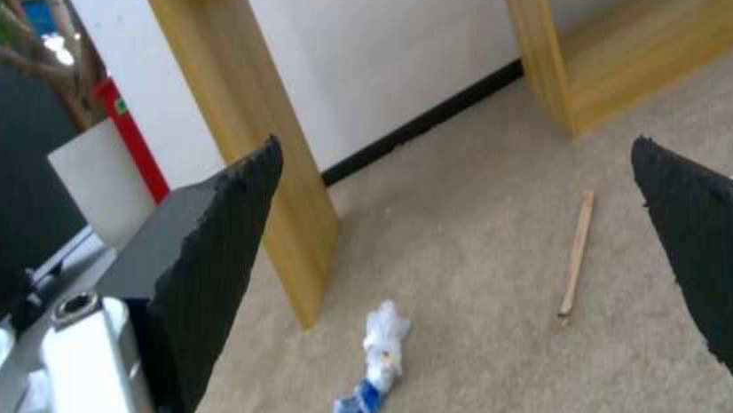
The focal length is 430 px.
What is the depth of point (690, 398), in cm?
47.9
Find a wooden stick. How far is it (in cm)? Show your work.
Pixel: (581, 234)
Edges: (562, 323), (590, 190)
Size in the image = sqrt((590 - 562)**2 + (323 - 190)**2) = 136 px
True size ~ 23.7 cm
Depth = focal length * true size / size in the image = 430 * 23.7 / 136 = 74.9 cm
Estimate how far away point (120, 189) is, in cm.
171.7
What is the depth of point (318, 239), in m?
1.105
